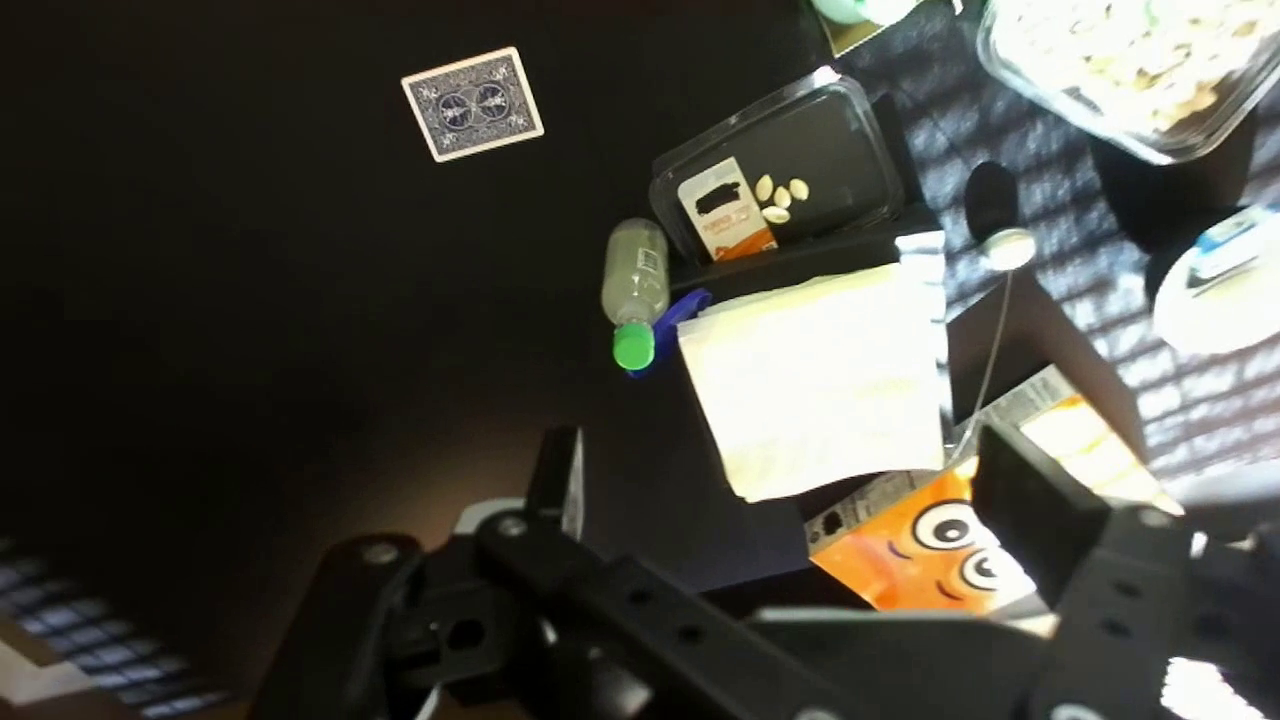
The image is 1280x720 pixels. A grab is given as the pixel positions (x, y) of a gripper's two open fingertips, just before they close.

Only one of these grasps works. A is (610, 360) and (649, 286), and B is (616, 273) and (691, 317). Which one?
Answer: A

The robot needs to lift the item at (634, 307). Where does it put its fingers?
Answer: [[590, 298], [672, 358]]

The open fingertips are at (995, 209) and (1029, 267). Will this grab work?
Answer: Yes

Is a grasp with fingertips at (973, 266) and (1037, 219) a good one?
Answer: Yes

